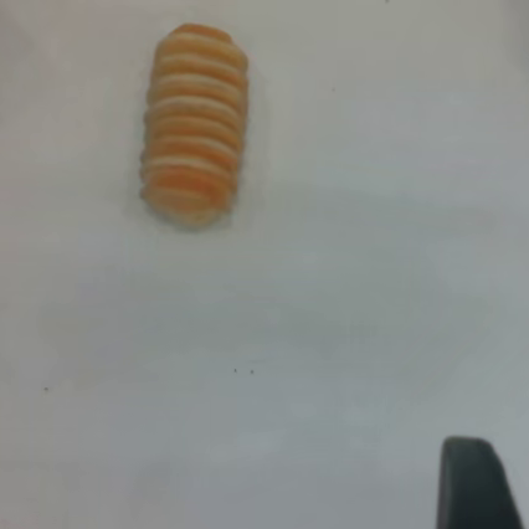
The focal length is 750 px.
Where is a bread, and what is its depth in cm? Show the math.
Pixel: (196, 117)
Opposite edges: (145, 120), (244, 130)
Span in pixels = √((244 − 145)² + (130 − 120)²) = 100 px
True span ≈ 6.2 cm
Distance = focal length × true span / span in pixels = 750 × 6.2 / 100 = 46.5 cm
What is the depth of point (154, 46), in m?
0.55
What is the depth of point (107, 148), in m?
0.51
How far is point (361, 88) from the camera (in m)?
0.54
